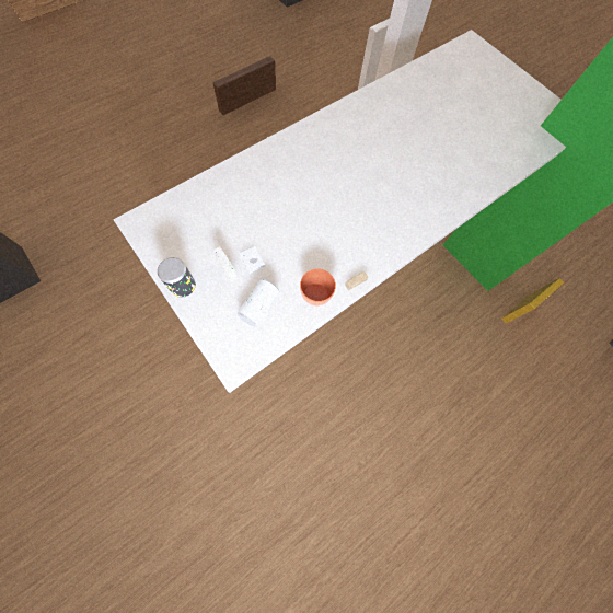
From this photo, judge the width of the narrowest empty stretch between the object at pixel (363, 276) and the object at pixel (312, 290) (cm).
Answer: 4.6
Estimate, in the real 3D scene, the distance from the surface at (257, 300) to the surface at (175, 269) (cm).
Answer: 22.6
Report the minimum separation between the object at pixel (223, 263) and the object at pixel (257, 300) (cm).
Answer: 7.1
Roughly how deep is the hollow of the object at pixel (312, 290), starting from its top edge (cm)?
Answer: 6.8
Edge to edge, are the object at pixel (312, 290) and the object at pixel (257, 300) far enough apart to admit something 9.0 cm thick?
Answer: No.
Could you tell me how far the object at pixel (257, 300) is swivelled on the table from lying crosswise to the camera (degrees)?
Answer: 59
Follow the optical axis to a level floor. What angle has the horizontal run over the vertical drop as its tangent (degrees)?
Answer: 20
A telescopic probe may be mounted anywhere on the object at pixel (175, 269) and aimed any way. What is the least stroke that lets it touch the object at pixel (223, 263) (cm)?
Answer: 8.5
